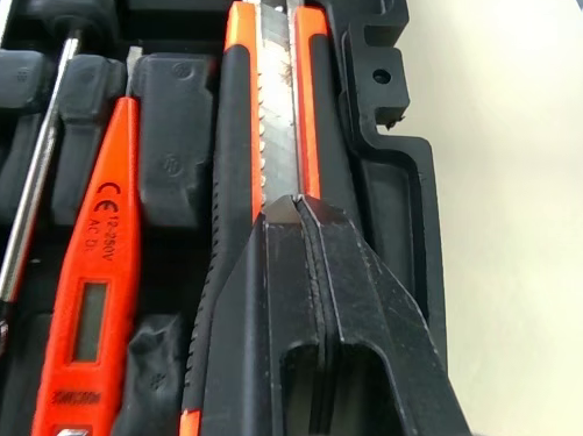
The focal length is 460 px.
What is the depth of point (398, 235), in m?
0.108
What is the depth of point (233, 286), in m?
0.069
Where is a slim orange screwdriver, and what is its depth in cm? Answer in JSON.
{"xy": [91, 309], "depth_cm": 10.2}
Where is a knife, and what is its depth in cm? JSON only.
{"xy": [267, 129], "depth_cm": 11.4}
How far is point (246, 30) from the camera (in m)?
0.126
